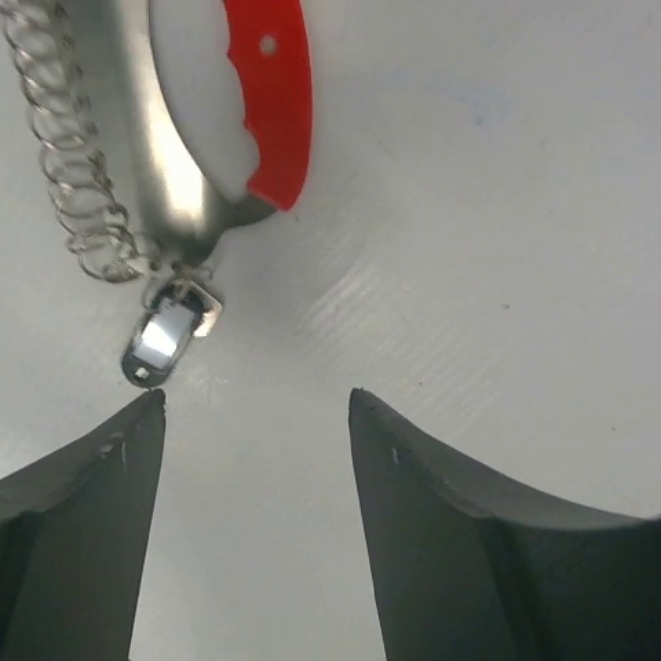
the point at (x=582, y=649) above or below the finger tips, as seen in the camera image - below
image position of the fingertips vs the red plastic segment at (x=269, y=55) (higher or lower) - lower
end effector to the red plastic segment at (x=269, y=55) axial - 12.2 cm
